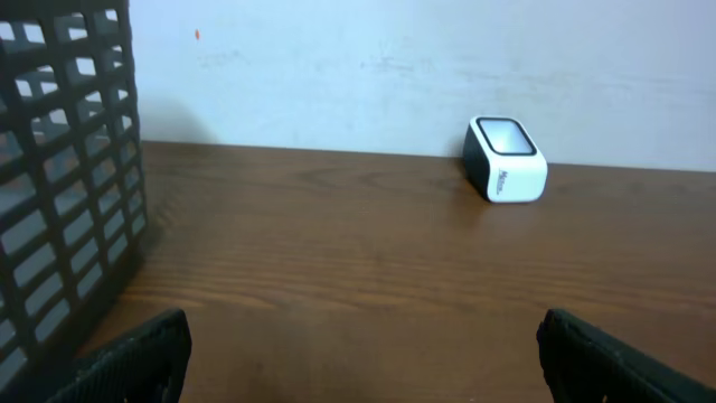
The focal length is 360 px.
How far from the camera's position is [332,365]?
271 millimetres

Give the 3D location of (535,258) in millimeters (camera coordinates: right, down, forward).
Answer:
(196, 63, 406)

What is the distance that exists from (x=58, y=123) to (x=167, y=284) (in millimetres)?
170

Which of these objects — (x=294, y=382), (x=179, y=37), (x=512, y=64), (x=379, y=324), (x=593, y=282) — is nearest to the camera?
(x=294, y=382)

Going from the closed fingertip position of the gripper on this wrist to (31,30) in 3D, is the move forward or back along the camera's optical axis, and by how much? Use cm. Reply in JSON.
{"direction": "forward", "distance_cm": 8.4}

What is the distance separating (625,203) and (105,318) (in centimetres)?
66.0

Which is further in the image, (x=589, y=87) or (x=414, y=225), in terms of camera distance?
(x=589, y=87)

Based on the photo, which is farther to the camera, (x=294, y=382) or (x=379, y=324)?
(x=379, y=324)

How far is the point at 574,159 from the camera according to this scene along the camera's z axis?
2.146 feet

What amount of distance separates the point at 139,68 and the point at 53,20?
407 mm

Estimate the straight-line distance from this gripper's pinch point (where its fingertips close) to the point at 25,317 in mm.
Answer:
215

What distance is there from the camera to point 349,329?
301 mm

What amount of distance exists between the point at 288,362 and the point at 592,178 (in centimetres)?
58.0

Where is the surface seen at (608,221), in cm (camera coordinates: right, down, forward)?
(33.7, 2.6, 49.1)

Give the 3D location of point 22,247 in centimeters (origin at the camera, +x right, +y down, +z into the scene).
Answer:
(-17.8, 2.4, 18.9)

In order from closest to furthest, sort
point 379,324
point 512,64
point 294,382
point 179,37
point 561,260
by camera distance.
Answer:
point 294,382 < point 379,324 < point 561,260 < point 179,37 < point 512,64

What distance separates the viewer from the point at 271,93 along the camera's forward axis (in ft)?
1.87

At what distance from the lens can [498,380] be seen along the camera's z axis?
0.893 ft

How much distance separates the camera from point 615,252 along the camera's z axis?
0.43 m

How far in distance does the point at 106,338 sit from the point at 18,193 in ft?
0.46

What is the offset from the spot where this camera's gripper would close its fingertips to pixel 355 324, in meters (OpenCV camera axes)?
(-0.004, 0.069, 0.211)

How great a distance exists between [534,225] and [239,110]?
46.7 centimetres

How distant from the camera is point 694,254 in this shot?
438 mm

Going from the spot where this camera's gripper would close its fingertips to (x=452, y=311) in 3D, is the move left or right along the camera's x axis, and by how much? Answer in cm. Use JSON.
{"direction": "right", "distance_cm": 8.4}

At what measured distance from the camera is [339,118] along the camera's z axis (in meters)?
0.59

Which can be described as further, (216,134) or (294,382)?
(216,134)

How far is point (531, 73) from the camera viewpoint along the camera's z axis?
0.57 metres
